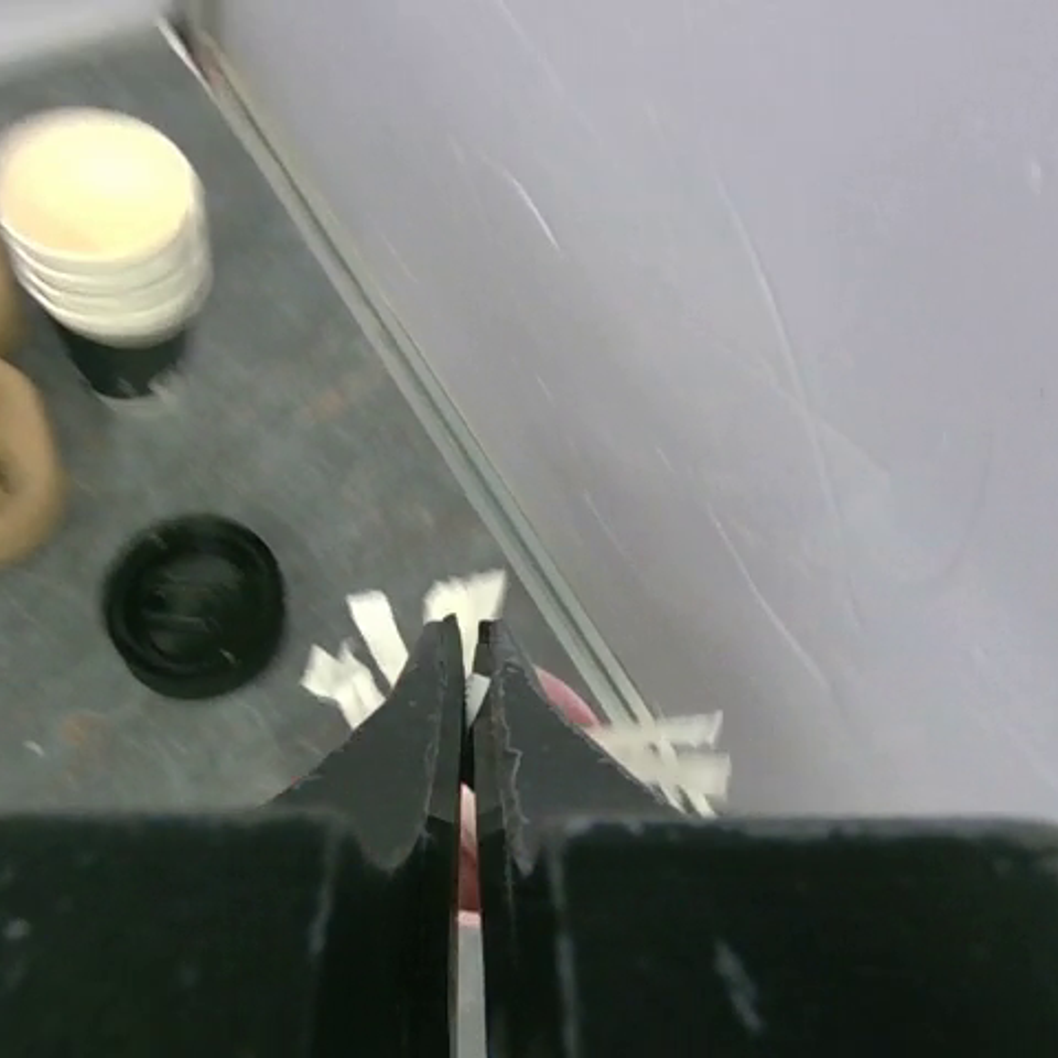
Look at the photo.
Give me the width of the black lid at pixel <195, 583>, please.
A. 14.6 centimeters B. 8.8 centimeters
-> B
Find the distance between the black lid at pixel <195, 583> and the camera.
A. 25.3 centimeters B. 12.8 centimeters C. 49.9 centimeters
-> C
